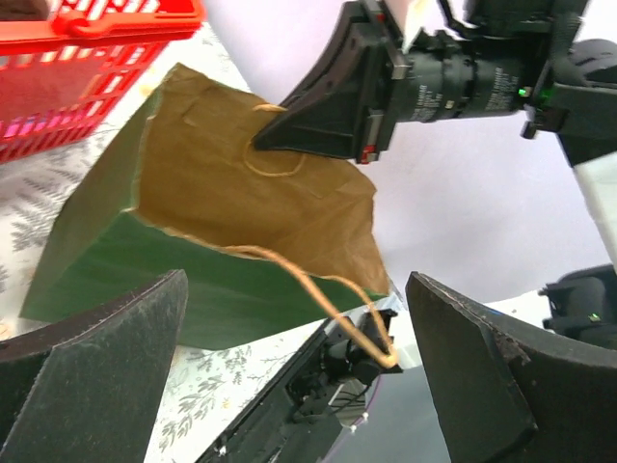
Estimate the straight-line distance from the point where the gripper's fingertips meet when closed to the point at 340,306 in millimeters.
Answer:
169

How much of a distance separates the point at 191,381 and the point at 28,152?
32.3cm

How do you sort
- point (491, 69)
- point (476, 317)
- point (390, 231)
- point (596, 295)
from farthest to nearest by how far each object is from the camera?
point (390, 231) → point (596, 295) → point (491, 69) → point (476, 317)

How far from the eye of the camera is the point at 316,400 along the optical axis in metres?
0.564

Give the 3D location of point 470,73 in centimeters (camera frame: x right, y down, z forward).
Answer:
(11.8, -11.1, 25.9)

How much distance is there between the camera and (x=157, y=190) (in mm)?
349

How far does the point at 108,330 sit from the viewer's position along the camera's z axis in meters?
0.089

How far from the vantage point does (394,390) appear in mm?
708

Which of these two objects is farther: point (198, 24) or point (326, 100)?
point (198, 24)

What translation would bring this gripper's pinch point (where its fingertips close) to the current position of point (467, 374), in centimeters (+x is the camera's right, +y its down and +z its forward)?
(4.5, 1.8, -5.2)

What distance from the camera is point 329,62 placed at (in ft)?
0.869

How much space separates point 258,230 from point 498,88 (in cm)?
25.1

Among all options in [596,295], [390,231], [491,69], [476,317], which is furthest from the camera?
[390,231]

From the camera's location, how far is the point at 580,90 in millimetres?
238

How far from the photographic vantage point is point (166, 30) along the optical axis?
0.331m

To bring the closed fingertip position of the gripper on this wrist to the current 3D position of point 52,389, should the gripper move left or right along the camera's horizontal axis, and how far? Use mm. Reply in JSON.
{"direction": "left", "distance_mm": 45}

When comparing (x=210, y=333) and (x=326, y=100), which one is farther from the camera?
(x=210, y=333)

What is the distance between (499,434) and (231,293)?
0.756ft

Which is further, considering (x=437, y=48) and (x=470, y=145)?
(x=470, y=145)

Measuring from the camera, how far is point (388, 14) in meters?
0.240

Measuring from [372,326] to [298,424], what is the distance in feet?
0.574

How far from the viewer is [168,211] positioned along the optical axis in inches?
14.77

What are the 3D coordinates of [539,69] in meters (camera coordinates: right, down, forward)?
(0.168, -0.116, 0.263)

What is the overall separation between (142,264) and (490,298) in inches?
27.18

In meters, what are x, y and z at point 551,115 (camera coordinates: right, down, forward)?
(0.171, -0.081, 0.254)

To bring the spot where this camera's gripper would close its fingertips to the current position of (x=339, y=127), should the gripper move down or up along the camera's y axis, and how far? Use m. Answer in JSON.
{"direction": "up", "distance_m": 0.098}

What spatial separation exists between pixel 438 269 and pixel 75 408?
2.519ft
